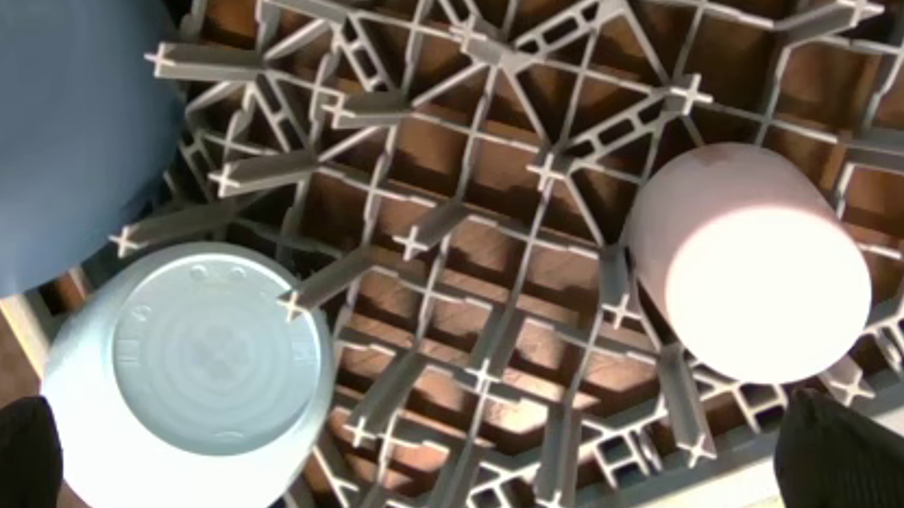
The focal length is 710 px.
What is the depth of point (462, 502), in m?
0.299
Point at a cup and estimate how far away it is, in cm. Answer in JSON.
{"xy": [743, 249], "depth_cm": 20.8}
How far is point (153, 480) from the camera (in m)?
0.253
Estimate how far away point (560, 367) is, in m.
0.337
